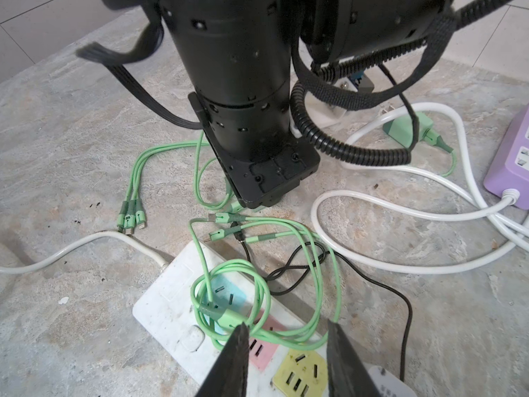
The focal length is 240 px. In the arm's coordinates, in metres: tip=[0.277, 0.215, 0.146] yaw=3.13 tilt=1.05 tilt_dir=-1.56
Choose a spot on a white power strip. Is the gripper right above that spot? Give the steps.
White power strip: at (163, 311)
Spot straight below the gripper: (290, 353)
Offset right in the image ~ -0.106 m
Offset up in the image ~ 0.029 m
Image right, in the arm's axes = (cos(yaw), sin(yaw)) = (cos(3.13), sin(3.13)) = (-1.000, 0.012)
Image up, in the arm's axes = (-sin(yaw), cos(yaw)) = (-0.012, -1.000)
Move = offset right * image right + offset up * image up = -0.106 * (-1.000, 0.012) + 0.029 * (-0.012, -1.000) = (0.106, -0.030) m
New position = tip + move = (0.277, 0.215) + (0.106, -0.030) = (0.383, 0.185) m
Length of the move = sqrt(0.106**2 + (-0.030)**2) = 0.110 m
Lined up (within 0.02 m)? 0.110 >= 0.02, so no
